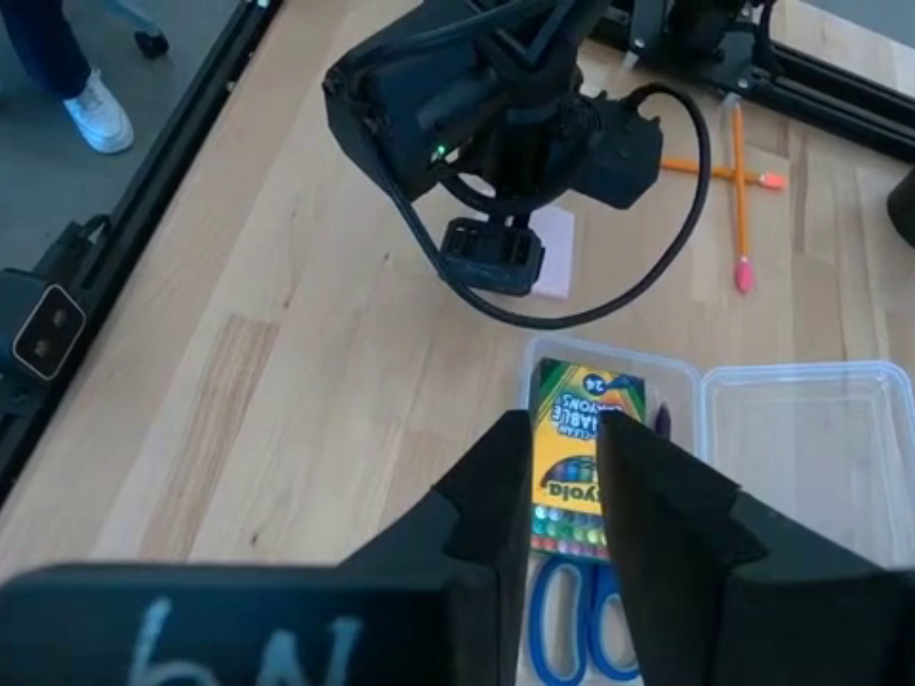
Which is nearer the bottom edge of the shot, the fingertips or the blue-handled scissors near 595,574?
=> The blue-handled scissors near 595,574
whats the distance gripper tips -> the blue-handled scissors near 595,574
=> Around 300 millimetres
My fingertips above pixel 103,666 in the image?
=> Yes
